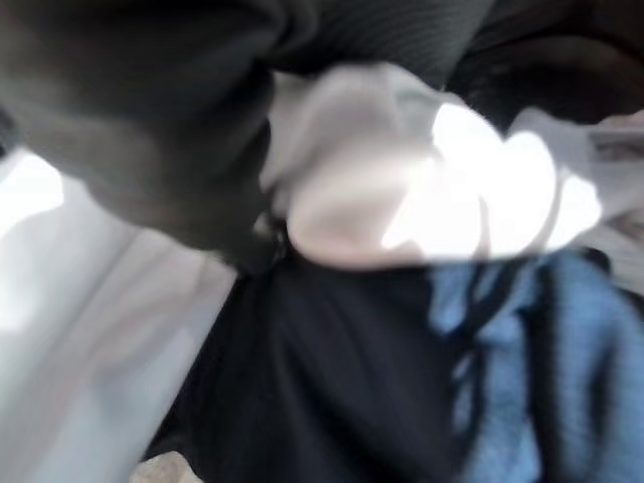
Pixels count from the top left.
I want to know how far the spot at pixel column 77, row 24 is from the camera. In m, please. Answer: About 0.055 m.
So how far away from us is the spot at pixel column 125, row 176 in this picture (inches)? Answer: About 2.6 in.
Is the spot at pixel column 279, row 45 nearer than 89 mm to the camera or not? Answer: Yes.
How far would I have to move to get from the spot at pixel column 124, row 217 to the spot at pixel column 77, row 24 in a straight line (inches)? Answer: About 1.5 in.
